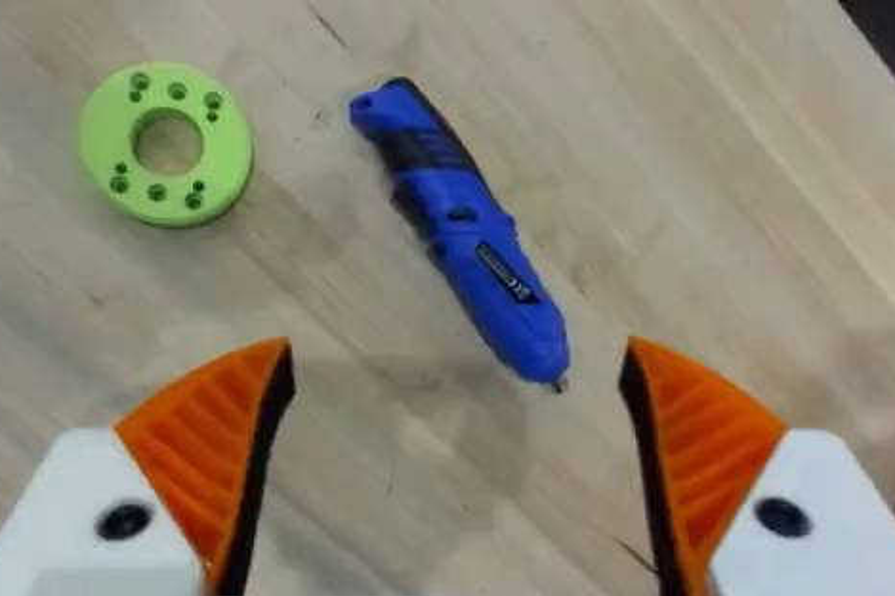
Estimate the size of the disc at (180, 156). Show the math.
Actual size ~ 9.0 cm
Edges: (105, 81), (229, 205)
Apparent size = sqrt((229 - 105)**2 + (205 - 81)**2) = 175 px
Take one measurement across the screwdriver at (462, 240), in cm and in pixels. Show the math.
Actual size ~ 5.3 cm
Edges: (431, 261), (507, 212)
Apparent size = sqrt((507 - 431)**2 + (261 - 212)**2) = 90 px
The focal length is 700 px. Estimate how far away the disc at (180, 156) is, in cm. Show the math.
Distance = focal length * actual size / apparent size = 700 * 9.0 / 175 = 36.0 cm
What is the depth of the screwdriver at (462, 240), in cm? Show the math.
Distance = focal length * actual size / apparent size = 700 * 5.3 / 90 = 41.2 cm
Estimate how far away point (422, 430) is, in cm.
43.9
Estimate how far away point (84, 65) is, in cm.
38.5
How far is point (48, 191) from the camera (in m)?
0.380
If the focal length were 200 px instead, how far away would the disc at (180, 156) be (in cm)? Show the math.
Distance = focal length * actual size / apparent size = 200 * 9.0 / 175 = 10.3 cm
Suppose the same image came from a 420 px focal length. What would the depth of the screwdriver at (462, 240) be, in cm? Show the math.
Distance = focal length * actual size / apparent size = 420 * 5.3 / 90 = 24.7 cm
